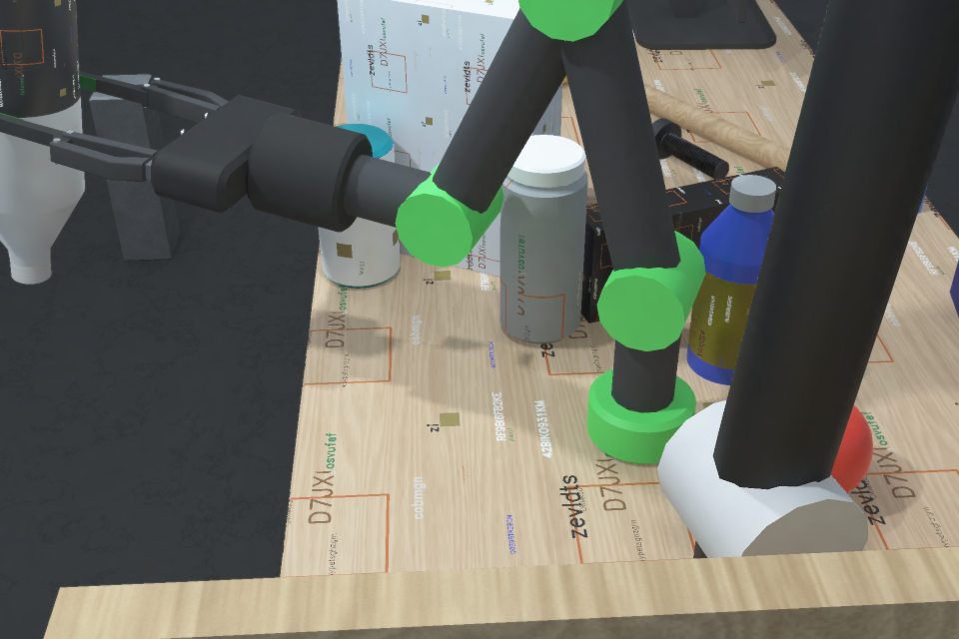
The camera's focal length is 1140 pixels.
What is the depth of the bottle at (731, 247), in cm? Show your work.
Real size ≈ 15.5 cm
Endpoints: (699, 375), (750, 175)
Size in pixels = √((750 - 699)² + (375 - 175)²) = 206 px
Distance = focal length · real size / size in pixels = 1140 · 15.5 / 206 = 85.8 cm
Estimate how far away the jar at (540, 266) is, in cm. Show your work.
Real size ≈ 15.8 cm
Endpoints: (536, 343), (547, 134)
Size in pixels = √((547 - 536)² + (343 - 134)²) = 209 px
Distance = focal length · real size / size in pixels = 1140 · 15.8 / 209 = 86.2 cm
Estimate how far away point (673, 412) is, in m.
0.757
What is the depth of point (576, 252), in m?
0.840
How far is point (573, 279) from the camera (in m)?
0.852
